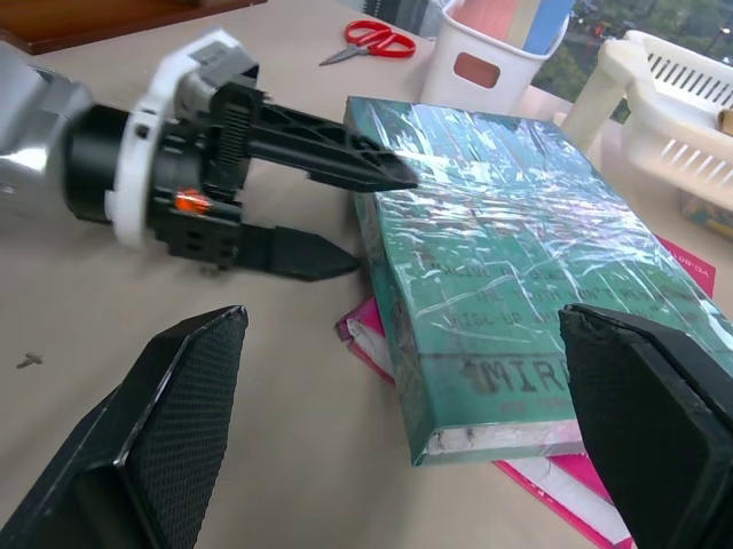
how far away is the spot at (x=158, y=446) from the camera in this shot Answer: around 62 millimeters
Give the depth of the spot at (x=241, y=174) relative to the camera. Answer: around 185 millimeters
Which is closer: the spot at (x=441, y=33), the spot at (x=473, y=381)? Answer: the spot at (x=473, y=381)
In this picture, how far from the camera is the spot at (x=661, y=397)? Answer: around 65 millimeters
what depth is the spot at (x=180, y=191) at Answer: around 174 millimeters
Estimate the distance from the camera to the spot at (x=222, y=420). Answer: around 87 millimeters
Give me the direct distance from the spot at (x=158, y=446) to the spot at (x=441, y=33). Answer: around 392 millimeters
